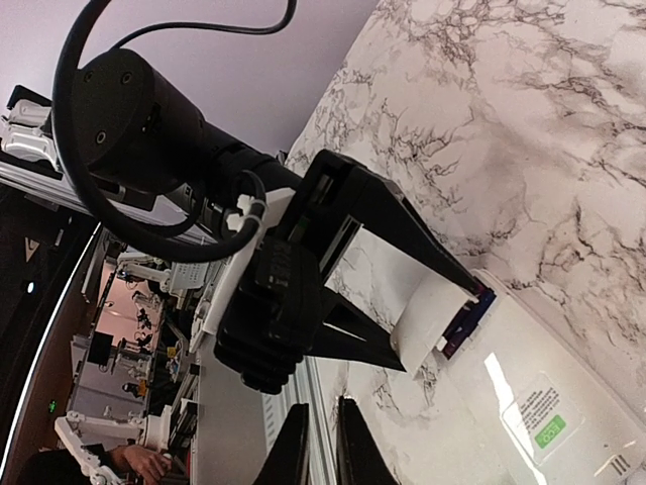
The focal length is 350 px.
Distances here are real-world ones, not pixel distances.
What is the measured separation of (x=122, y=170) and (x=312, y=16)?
581 millimetres

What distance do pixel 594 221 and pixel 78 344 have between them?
12.896 ft

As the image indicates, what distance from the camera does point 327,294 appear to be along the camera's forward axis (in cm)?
22.0

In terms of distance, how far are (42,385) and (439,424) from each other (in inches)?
215.81

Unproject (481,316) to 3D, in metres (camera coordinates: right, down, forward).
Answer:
(0.086, 0.039, 0.163)

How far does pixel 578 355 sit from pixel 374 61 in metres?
0.433

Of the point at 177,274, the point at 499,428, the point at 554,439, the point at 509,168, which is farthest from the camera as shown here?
the point at 177,274

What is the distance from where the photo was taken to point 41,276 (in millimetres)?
3848

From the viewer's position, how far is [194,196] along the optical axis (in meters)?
0.189

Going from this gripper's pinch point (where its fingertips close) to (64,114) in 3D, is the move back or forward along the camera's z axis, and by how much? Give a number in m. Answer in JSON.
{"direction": "back", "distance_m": 0.043}

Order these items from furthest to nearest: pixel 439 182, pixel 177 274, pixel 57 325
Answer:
pixel 57 325 > pixel 177 274 > pixel 439 182

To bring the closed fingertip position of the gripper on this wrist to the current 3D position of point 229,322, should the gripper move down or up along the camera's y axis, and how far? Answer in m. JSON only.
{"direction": "up", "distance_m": 0.029}

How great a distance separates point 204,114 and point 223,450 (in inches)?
24.30

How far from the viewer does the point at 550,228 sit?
15.4 cm

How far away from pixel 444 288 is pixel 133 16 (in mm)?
689

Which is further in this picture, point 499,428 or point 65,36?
point 65,36

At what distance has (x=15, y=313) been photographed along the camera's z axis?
3486 millimetres

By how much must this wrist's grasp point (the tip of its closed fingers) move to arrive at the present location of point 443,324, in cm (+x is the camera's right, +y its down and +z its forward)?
(6.1, -1.0, 6.6)

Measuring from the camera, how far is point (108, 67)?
0.393 ft

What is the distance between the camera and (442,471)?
0.520 ft

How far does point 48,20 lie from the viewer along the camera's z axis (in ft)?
1.493

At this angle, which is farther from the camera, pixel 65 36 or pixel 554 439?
pixel 65 36

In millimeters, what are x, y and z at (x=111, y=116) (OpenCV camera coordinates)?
(-81, -49, 117)

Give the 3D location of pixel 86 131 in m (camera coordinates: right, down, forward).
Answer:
(-0.095, -0.045, 0.119)

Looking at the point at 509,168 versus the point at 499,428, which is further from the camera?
the point at 509,168

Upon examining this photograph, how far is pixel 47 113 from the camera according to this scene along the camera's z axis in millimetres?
231

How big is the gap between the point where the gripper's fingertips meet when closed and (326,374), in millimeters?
218
